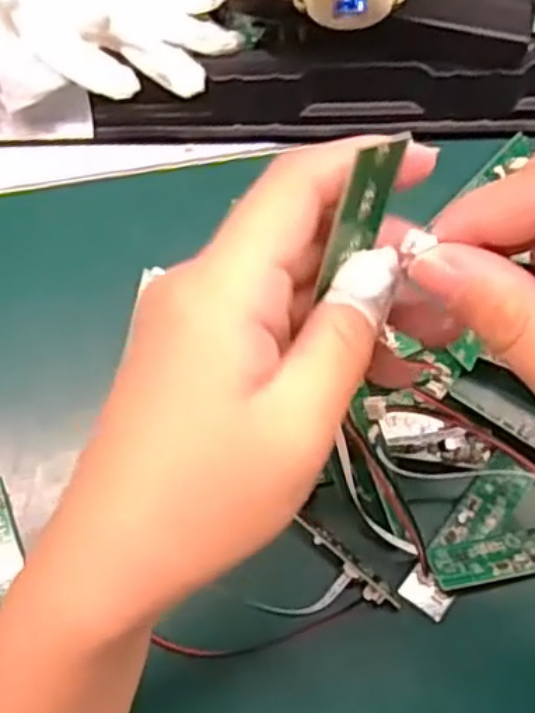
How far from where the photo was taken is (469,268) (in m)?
0.184

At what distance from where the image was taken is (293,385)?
0.606 feet

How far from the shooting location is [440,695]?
14.79 inches

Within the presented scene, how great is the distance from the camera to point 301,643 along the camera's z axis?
38.2cm

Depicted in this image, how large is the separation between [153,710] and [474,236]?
0.897 ft

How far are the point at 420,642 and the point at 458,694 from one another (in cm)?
3.0

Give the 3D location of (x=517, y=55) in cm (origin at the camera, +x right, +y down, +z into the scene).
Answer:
(12.0, -14.3, 39.3)

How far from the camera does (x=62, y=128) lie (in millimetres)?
415

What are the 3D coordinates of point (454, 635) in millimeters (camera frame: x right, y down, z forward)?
(92, 138, 382)

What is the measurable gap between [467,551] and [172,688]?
15.1cm

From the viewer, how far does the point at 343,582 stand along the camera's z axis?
35.1 centimetres

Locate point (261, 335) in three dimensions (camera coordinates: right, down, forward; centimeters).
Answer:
(-0.1, -0.4, 18.2)

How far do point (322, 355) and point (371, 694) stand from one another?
249mm

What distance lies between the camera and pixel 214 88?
403 millimetres

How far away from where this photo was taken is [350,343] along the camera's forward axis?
194mm

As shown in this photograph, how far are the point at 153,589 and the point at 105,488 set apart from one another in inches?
1.06

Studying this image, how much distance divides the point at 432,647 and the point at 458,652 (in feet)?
0.043

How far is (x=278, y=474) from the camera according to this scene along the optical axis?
185 mm
